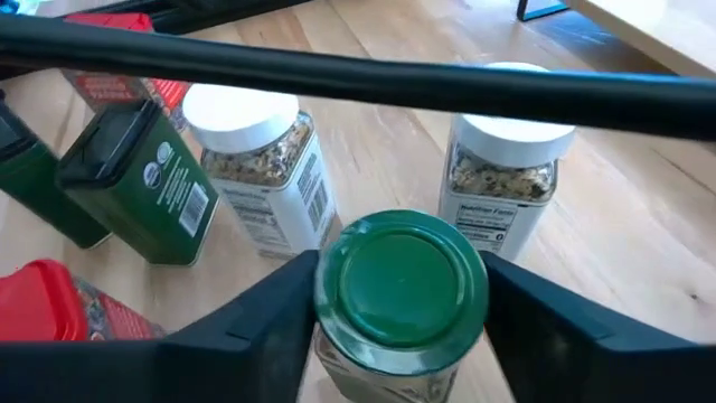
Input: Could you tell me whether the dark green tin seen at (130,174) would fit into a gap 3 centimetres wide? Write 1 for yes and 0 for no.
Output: 0
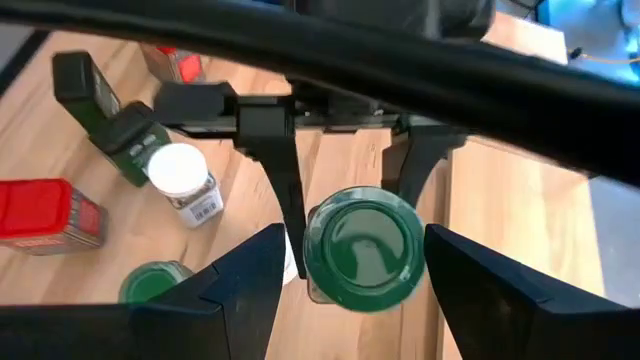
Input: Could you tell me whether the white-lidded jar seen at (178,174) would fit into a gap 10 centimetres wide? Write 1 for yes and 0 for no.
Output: 1
